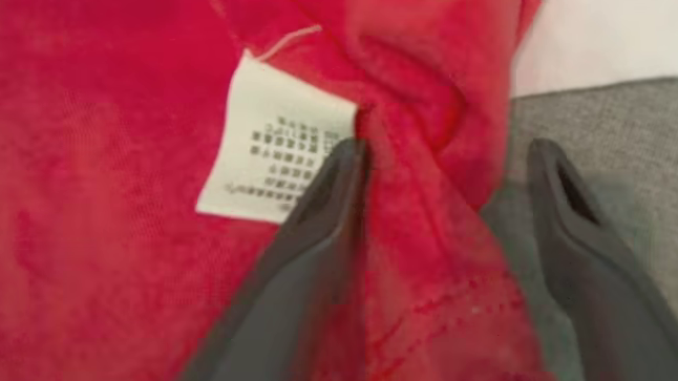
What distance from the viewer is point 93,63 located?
116 millimetres

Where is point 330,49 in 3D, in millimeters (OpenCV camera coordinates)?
(-2, -28, 103)

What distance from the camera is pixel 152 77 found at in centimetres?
11.5

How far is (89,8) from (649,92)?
118 mm

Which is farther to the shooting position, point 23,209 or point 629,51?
point 23,209

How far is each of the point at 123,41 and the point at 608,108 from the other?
4.00 inches

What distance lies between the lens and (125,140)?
0.376 feet

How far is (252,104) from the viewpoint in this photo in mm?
106

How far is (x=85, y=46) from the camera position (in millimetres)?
117

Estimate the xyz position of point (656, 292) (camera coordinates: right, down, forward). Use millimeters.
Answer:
(44, 15, 67)

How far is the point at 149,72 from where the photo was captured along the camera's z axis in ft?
0.376

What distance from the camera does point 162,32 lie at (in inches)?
4.50

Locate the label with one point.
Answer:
[276,151]

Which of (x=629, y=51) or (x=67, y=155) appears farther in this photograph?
(x=67, y=155)

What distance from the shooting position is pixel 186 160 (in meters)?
0.113

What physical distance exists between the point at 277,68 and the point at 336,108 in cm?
1.4

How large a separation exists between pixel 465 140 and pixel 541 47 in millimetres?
25

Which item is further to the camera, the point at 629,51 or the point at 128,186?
the point at 128,186
